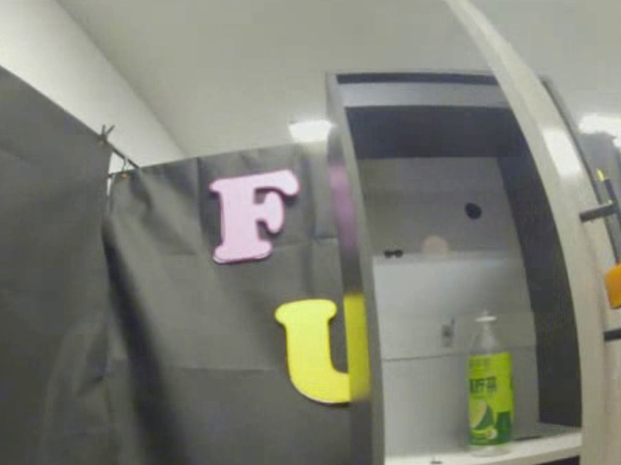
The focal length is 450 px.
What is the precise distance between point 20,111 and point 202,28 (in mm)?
1672

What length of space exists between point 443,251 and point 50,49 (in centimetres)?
205.7

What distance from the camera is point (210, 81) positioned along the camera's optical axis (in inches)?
111.03

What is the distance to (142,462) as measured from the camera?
0.96 metres

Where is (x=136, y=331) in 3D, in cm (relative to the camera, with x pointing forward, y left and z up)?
(114.9, 48.7, -31.1)

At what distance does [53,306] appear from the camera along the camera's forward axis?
975mm

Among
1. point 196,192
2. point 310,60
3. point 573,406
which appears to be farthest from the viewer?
point 310,60

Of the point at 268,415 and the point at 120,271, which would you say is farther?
the point at 120,271

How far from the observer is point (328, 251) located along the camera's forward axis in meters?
1.31

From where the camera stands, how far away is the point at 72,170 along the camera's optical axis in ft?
4.07

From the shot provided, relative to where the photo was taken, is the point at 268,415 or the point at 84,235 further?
the point at 84,235

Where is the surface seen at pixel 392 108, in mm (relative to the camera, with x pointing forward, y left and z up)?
(715, -143, 237)

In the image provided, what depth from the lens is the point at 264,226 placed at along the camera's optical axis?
136.9 centimetres

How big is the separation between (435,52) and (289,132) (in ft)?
4.51

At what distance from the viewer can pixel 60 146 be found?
1.20 m

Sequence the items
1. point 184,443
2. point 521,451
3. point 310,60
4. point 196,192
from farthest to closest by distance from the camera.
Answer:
1. point 310,60
2. point 196,192
3. point 184,443
4. point 521,451

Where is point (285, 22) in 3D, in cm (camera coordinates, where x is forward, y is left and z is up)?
(238.9, 7.7, 143.3)

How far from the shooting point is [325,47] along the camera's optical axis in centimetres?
262.0

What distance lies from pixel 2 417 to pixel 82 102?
1899mm

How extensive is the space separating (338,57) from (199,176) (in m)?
1.73

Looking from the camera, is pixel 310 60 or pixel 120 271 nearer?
pixel 120 271

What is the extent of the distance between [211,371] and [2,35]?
1.75m

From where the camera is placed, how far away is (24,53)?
153.0 cm
